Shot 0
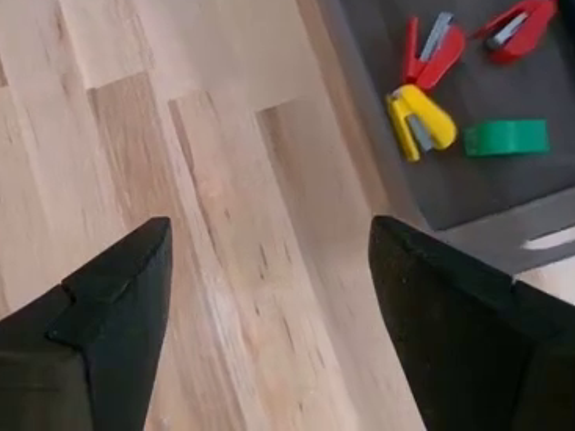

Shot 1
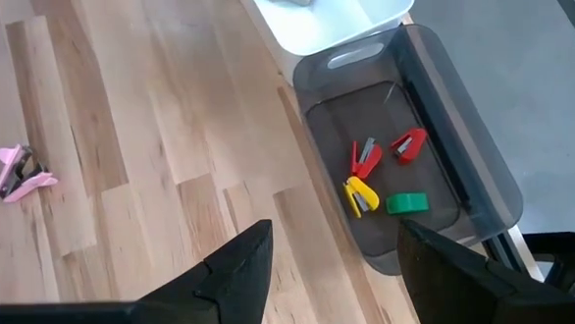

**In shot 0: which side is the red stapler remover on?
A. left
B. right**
B

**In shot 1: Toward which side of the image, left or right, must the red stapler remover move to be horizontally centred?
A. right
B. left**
B

